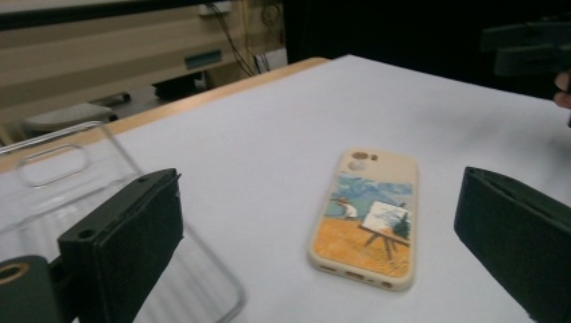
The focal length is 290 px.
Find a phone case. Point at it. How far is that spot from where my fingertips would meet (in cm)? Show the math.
Where the fingertips would meet: at (311, 180), depth ~ 11.4 cm
Phone case: at (361, 246), depth ~ 22.8 cm
Ahead = object depth - fingertip depth = 22.8 - 11.4 = 11.4 cm
Right of the fingertips ~ 4.9 cm
Down from the fingertips ~ 6.0 cm
Straight-line distance = sqrt(ahead**2 + right**2 + down**2) = sqrt(11.4**2 + 4.9**2 + 6.0**2) = 13.8 cm
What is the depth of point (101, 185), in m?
0.322
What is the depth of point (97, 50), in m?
1.219
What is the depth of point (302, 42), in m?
1.517
